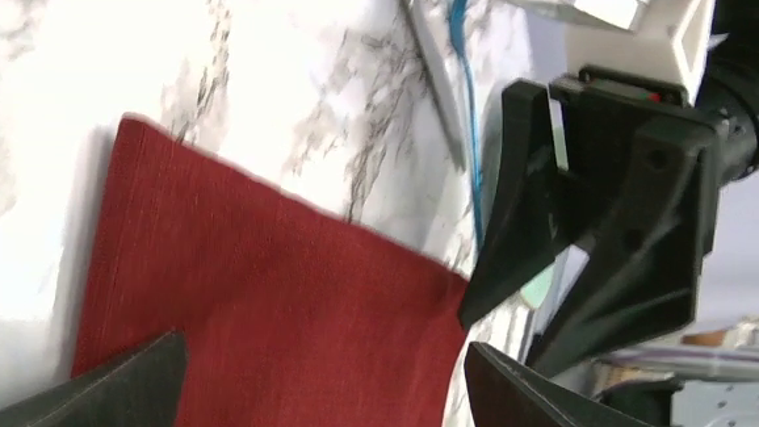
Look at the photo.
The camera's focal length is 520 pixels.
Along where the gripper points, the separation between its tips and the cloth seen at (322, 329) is 44 mm.
